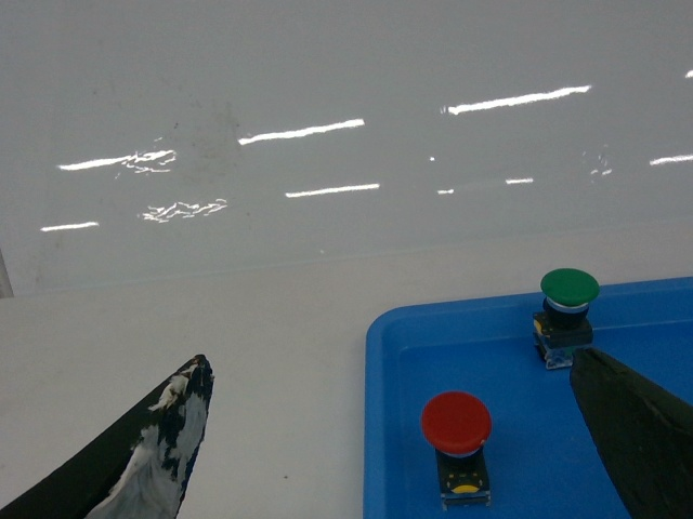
Would shifting the red button seen at <456, 418> a little to the right in the picture bring it closer to the green button seen at <571, 287> there?
=> yes
Suppose the robot is aiming for the green button seen at <571, 287> but is positioned above the red button seen at <456, 418> by mistake. To fix this, should it move left or right?
=> right
Scrolling through this picture from its lower end, which of the red button seen at <456, 418> or the green button seen at <571, 287> do you come across first?
=> the red button
